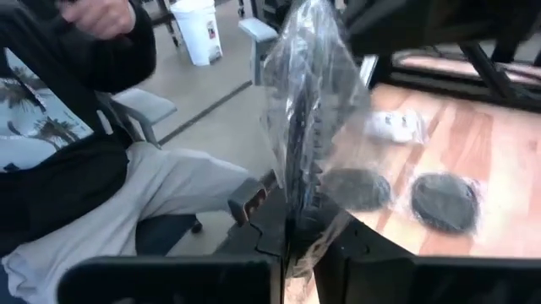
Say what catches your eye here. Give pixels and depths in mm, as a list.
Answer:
- seated person (84,127): 680 mm

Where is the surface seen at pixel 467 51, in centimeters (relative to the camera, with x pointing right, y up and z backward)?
(34.2, 17.7, -47.1)

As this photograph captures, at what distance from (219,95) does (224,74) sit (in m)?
0.43

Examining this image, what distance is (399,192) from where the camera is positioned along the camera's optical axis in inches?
15.05

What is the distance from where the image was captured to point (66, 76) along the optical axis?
0.66 m

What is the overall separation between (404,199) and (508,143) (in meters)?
0.21

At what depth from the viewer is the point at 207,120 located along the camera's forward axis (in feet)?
7.26

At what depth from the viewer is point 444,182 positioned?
1.254ft

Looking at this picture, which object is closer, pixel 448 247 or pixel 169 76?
pixel 448 247

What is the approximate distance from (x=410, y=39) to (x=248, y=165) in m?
1.63

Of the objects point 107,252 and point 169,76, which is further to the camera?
point 169,76

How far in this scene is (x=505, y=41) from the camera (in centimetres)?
12.0

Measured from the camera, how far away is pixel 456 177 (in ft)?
1.27

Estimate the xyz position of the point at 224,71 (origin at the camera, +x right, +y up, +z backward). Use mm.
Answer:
(-485, 865, -2895)

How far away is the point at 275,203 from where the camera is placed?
9.1 centimetres

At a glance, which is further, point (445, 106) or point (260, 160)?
point (260, 160)

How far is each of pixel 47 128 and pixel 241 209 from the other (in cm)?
58.2

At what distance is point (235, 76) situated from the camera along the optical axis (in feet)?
9.08
